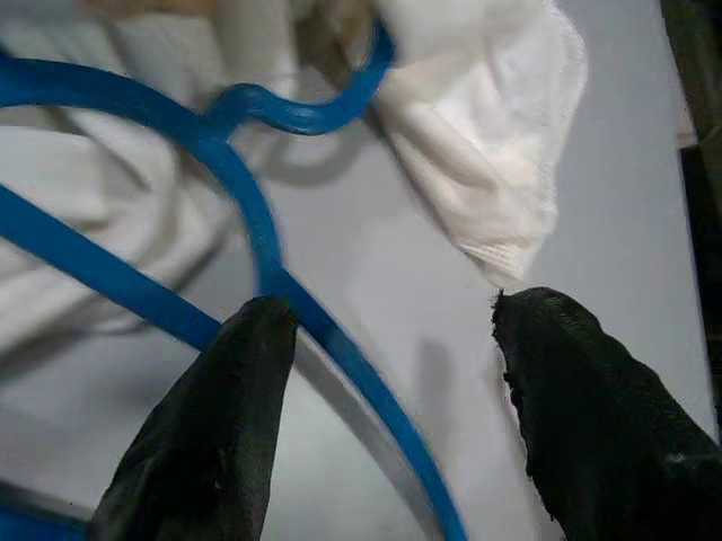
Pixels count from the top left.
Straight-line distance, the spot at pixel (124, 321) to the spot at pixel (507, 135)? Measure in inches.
approximately 5.9 inches
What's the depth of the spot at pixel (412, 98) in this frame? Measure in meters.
approximately 0.139 meters
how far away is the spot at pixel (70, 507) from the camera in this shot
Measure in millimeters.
approximately 88 millimeters
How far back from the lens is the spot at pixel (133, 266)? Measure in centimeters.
approximately 9.0 centimeters
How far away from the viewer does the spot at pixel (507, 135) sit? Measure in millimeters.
approximately 179 millimeters
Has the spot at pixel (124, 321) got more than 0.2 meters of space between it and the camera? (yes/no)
no
